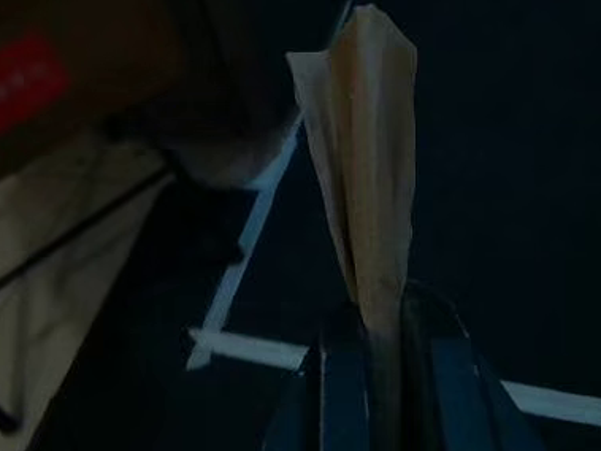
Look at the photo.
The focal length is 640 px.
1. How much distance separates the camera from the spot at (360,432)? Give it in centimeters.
Approximately 7.2 centimeters.
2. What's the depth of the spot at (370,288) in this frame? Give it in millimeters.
Approximately 96 millimeters.
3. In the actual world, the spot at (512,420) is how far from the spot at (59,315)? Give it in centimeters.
Approximately 105.5 centimeters.
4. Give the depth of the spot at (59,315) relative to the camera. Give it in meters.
Approximately 1.042 meters.
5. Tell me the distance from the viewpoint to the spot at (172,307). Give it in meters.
Approximately 0.998 meters.
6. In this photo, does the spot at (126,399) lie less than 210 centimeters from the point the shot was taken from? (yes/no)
Yes.
